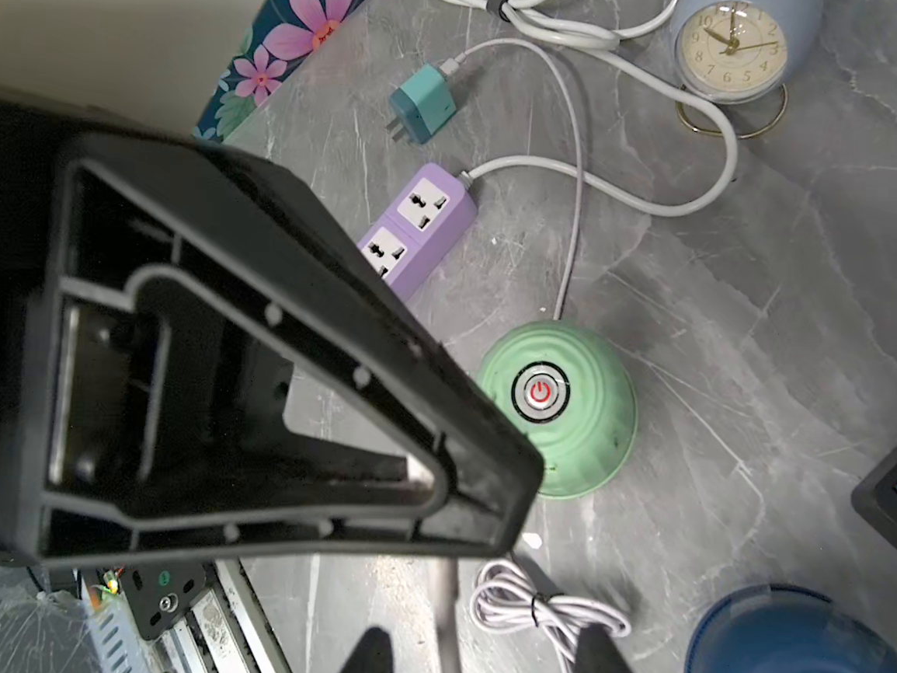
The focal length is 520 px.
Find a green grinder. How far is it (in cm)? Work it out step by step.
Location: (554, 378)
Endpoints: (524, 325), (609, 480)
Size in pixels = sqrt((609 - 524)**2 + (480 - 325)**2) = 177 px
True size ~ 8.6 cm
Distance = focal length * true size / size in pixels = 520 * 8.6 / 177 = 25.3 cm
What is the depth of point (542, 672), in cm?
32.5
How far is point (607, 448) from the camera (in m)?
0.258
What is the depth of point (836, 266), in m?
0.339
